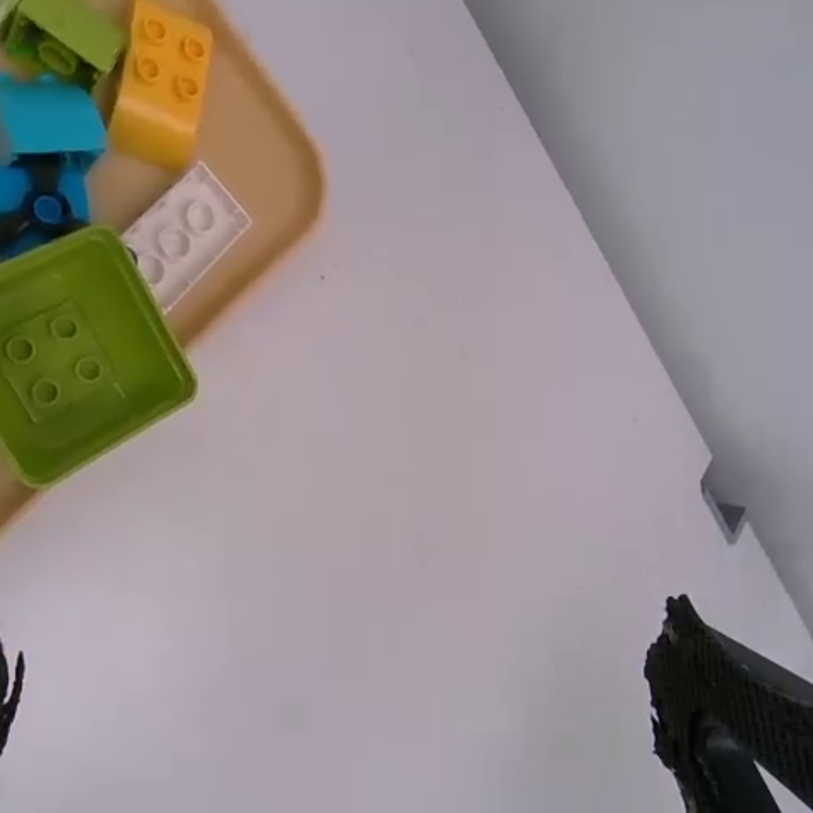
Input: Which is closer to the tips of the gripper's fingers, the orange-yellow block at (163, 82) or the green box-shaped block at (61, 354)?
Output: green box-shaped block
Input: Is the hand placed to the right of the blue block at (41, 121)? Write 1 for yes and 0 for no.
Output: 1
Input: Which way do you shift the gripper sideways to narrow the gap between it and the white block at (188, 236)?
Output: left
